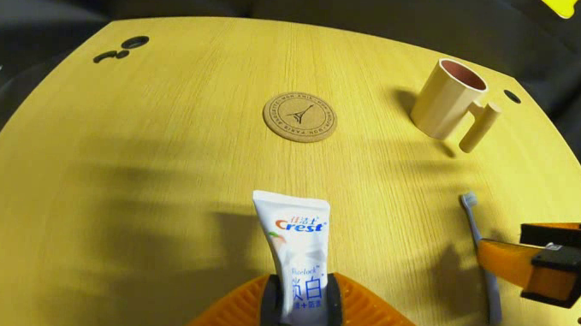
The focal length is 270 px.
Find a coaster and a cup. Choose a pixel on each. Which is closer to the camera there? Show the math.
Coaster: at (299, 117), depth: about 33.3 cm
Cup: at (449, 98), depth: about 30.1 cm
Comparison: 30.1 < 33.3
Closer: cup
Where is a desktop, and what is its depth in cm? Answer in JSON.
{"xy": [100, 204], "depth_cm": 21.0}
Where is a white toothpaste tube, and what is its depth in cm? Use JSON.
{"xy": [298, 264], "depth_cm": 12.2}
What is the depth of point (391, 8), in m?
0.440
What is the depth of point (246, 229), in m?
0.231
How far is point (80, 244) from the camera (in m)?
0.179
